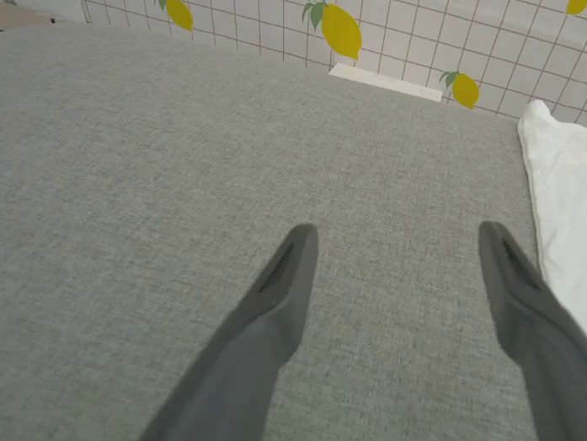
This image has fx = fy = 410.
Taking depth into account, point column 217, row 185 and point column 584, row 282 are 17.6cm apart.
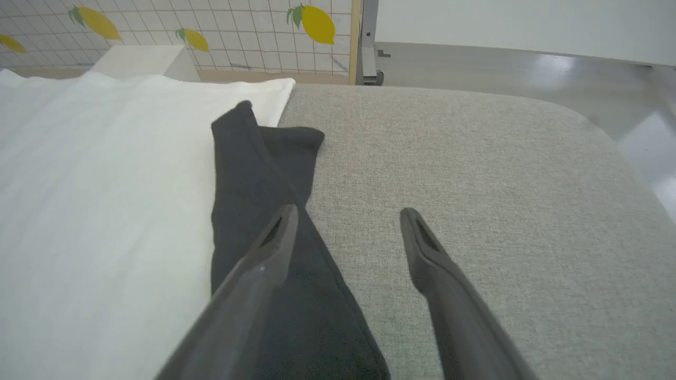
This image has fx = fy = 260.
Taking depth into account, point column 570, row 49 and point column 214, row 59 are 110.3cm apart.
